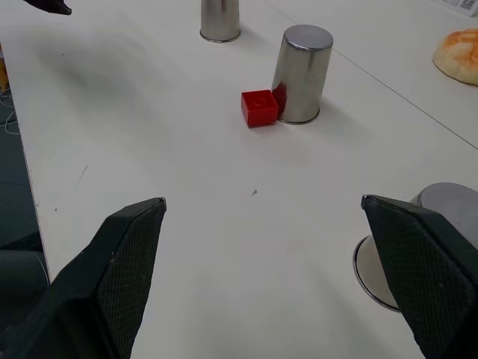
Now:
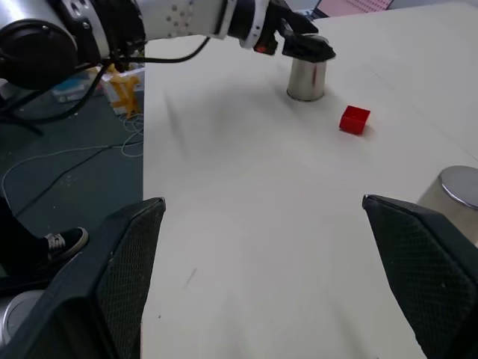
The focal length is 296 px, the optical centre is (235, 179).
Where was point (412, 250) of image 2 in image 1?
on the gripper
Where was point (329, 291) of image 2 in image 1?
[213, 160]
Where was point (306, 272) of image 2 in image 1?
[192, 151]
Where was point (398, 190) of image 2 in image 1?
[267, 77]
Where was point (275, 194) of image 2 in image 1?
[156, 98]
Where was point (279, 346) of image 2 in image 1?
[174, 210]
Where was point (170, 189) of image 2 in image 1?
[46, 112]
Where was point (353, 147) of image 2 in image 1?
[226, 50]
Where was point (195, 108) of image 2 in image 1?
[61, 36]
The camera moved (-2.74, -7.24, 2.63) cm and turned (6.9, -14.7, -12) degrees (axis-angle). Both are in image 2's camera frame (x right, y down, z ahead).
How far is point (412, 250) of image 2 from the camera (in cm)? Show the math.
Match in image 1: it moves with the camera, so can't triangulate
Depth: about 7.5 cm
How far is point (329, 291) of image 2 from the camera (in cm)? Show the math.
Match in image 1: (213, 160)
Lens distortion: small
Corrected for the turn = (213, 160) rotated by (-6.9, 14.7, 12) degrees = (290, 199)
Parallax in y = 199 - 291 = -92 px
Pixels from centre = 199 - 179 = 20 px
Depth = (focal length * move down - pixels from centre * move ahead) / parallax = (296 * (-7.24) - 20 * 2.63) / (-92) = (-2143.04 - 52.6) / (-92) = -2195.64 / (-92) = 23.9 cm
